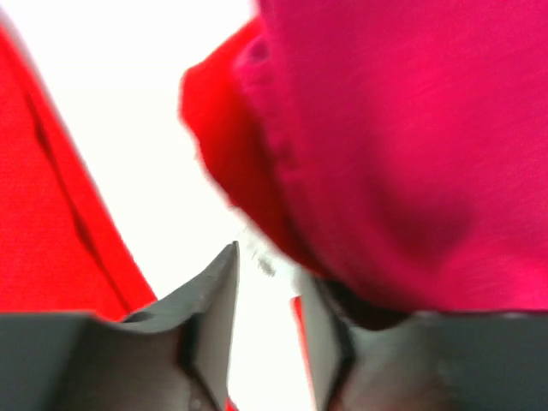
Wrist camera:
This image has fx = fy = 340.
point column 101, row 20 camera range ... 14.0 cm.
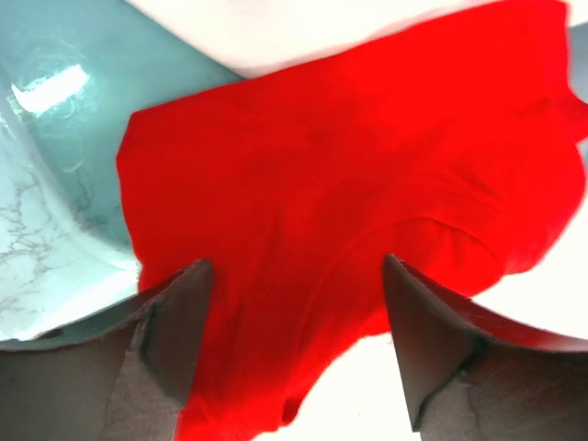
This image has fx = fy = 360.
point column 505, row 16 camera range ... 20.6 cm.
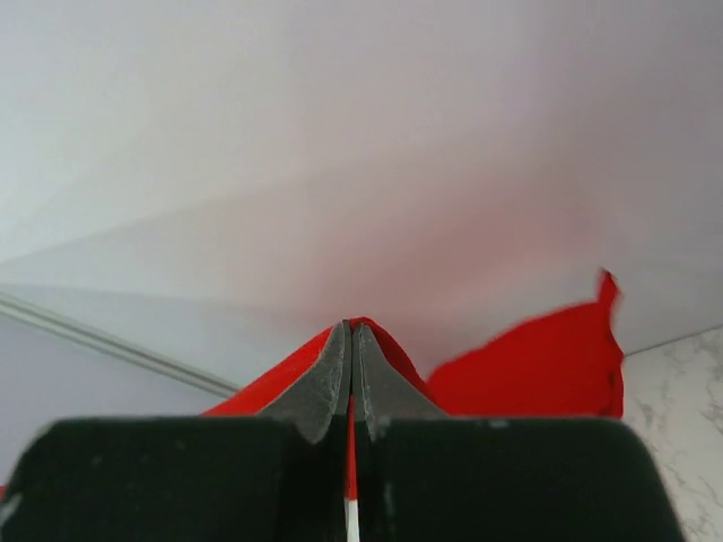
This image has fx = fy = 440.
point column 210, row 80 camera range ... 38.3 cm.
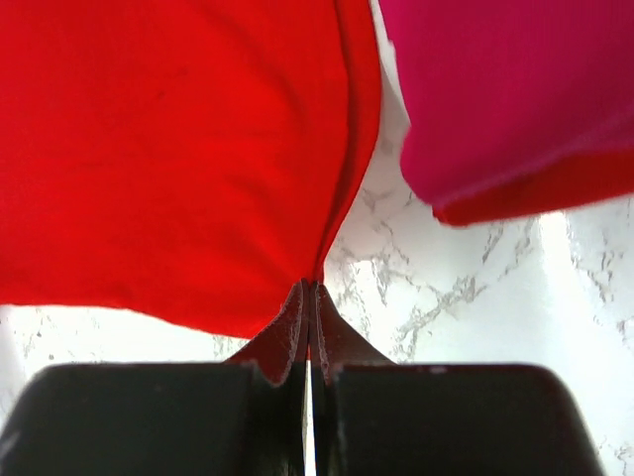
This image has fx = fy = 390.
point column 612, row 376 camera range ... 17.7 cm.
